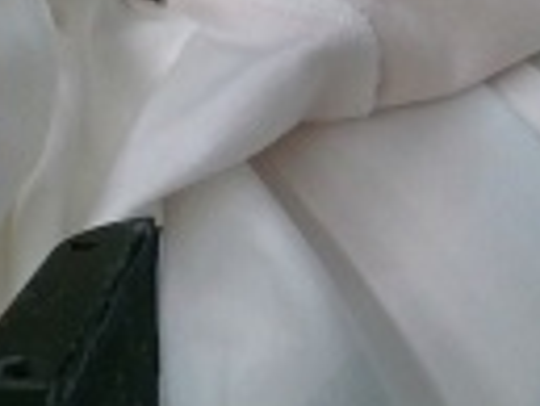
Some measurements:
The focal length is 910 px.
The nearer to the camera, of the spot at pixel 387,56 and the spot at pixel 35,370, is the spot at pixel 35,370.
The straight-line distance between the spot at pixel 64,119 and the spot at pixel 31,207 is 2.2 cm.
Along the camera's viewing axis, the spot at pixel 533,27 is 20.7 cm out.
Straight-line distance, the spot at pixel 35,370 to the spot at pixel 387,56: 13.9 cm.
The distance between the camera and the spot at pixel 253,232 comes out to 18.6 cm.
Measured from the camera, the spot at pixel 64,119 is 18.6 cm away.
Along the camera's viewing axis, the spot at pixel 31,207 is 17.3 cm out.
